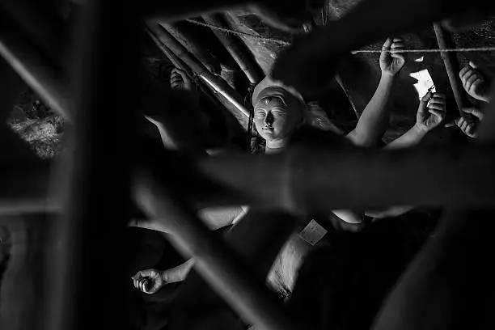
Q1. Is the surface at <131, 129> or the bamboo pole at <202, 73> the nearer one?
A1. surface at <131, 129>

Q2. Which is closest to the camera between the surface at <468, 179> and the surface at <453, 74>?
A2. surface at <468, 179>

Q3. how far away is the white paper tag at <313, 233> from the camera in this shot
Use centimetres. Digits only.
A3. 422

